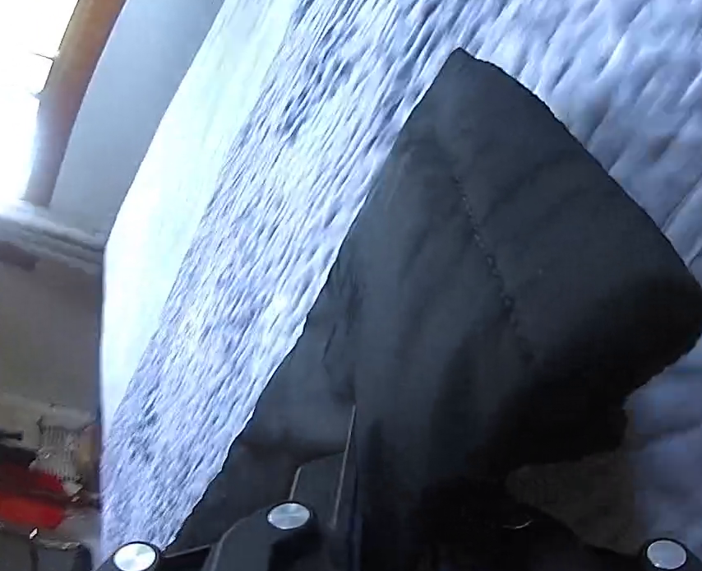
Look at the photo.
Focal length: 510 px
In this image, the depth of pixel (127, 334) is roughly 112 centimetres.
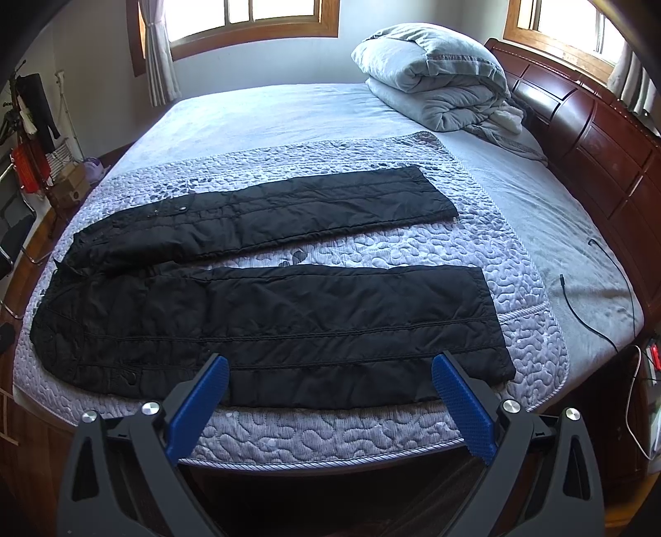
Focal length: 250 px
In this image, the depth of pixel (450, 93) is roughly 76 centimetres.
